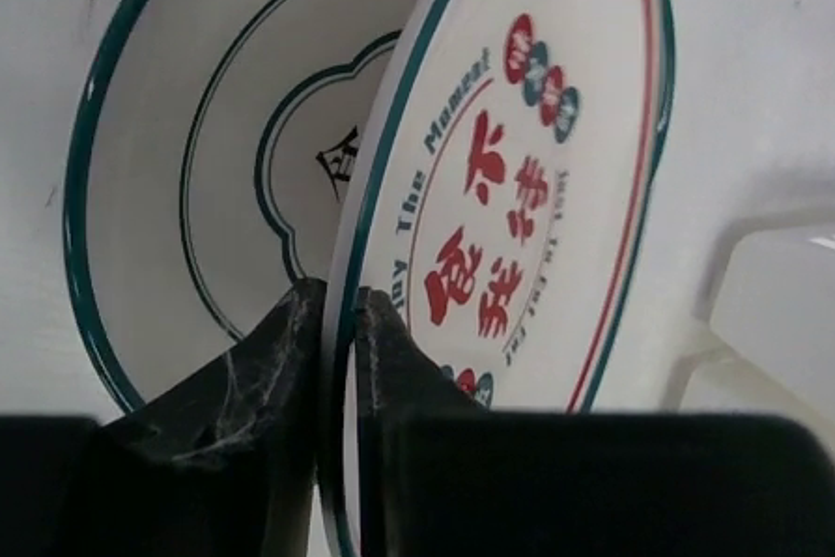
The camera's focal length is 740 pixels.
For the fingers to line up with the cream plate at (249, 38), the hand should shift 0.03 meters to the left.
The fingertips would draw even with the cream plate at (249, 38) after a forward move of 0.08 meters.
